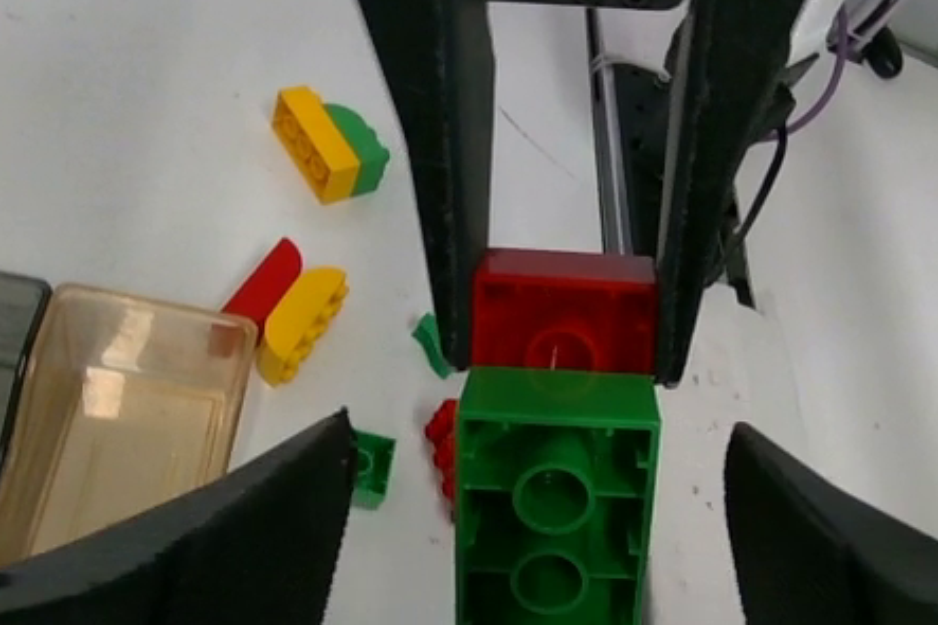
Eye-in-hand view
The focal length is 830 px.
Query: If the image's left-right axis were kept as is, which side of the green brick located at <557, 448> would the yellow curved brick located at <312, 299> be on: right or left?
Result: left
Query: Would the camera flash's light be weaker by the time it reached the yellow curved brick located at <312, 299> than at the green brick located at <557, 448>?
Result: yes
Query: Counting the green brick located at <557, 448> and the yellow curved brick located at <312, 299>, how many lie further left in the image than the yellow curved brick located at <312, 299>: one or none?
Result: none
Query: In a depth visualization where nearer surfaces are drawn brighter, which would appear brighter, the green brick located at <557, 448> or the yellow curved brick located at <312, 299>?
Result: the green brick
